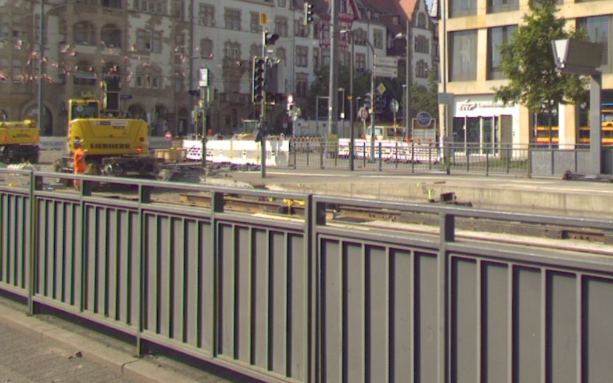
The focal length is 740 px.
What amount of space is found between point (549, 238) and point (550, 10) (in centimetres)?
2201

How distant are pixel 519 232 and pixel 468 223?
39.7 inches

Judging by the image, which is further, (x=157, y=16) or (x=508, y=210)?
(x=157, y=16)

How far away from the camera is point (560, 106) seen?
102 feet

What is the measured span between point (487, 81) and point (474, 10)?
4.19 metres

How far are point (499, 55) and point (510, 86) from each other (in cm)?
223

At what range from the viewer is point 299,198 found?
65.7 ft

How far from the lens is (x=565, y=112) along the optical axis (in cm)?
3723

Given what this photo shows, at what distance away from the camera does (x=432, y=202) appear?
52.7 feet

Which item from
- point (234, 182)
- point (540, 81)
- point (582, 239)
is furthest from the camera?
point (540, 81)

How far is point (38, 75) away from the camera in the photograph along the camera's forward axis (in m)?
62.1

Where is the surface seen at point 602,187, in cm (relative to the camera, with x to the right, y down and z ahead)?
(682, -6, 1643)

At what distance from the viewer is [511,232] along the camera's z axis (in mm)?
12026

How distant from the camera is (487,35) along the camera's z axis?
40825mm

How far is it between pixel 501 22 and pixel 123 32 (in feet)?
138

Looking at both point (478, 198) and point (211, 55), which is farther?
point (211, 55)

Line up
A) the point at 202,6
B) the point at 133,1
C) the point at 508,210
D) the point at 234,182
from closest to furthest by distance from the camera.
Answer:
the point at 508,210
the point at 234,182
the point at 133,1
the point at 202,6

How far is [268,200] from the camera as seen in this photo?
1875 centimetres

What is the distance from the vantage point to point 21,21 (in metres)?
65.7

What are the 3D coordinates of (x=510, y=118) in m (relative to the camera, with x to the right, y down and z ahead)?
(9.61, -3.28, 33.76)

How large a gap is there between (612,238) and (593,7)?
28.6 meters

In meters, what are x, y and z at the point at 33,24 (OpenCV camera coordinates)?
(-23.88, -14.45, 67.23)

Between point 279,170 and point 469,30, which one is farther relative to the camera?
point 469,30
